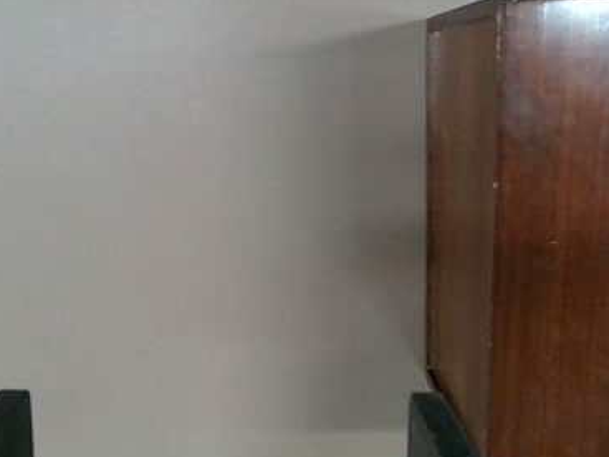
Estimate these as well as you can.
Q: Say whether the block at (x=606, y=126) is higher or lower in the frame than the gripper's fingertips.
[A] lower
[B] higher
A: [B] higher
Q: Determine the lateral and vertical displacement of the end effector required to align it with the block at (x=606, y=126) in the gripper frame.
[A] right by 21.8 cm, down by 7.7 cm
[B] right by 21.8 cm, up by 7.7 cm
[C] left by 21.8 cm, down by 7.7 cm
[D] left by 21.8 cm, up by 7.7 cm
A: [B] right by 21.8 cm, up by 7.7 cm
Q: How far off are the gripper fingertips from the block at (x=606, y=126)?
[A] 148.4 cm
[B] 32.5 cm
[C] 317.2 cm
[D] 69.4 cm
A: [B] 32.5 cm
